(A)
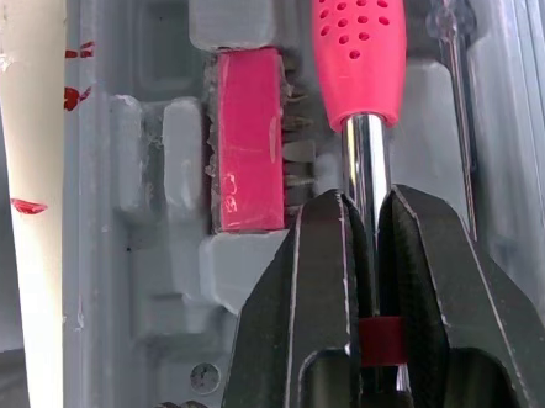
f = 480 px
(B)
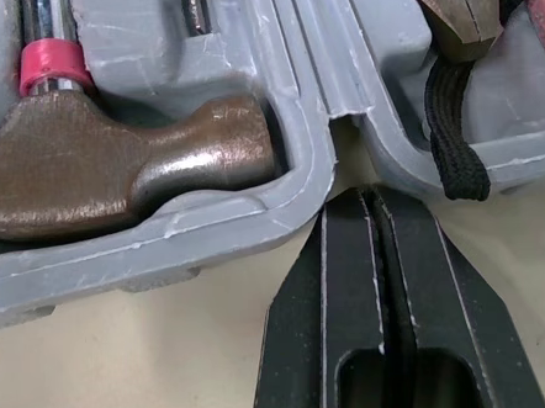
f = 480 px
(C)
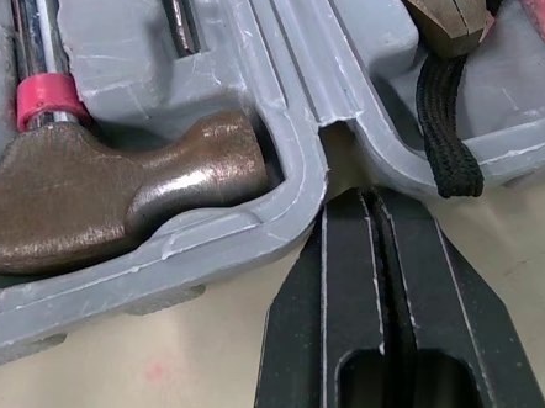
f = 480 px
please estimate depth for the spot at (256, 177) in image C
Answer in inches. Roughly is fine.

3in

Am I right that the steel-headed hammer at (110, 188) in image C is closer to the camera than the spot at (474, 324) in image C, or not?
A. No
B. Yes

A

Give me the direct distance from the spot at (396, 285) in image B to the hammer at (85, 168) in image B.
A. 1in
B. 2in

B

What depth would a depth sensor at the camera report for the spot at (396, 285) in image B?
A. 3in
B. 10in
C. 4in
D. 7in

A

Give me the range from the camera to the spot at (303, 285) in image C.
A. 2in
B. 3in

B

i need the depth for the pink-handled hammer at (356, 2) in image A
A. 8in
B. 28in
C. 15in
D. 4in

D

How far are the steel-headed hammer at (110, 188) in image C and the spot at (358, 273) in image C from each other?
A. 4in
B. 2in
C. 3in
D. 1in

B

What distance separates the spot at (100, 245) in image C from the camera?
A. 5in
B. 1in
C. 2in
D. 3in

D

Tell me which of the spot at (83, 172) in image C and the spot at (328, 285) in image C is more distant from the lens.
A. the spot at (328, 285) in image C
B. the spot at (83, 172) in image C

B

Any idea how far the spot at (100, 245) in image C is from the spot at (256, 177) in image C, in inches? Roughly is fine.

1in

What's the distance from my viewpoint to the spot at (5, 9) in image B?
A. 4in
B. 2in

A

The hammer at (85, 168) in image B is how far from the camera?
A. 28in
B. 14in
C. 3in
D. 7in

C

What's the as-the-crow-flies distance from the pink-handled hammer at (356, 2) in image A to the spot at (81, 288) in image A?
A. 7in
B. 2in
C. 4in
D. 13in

C

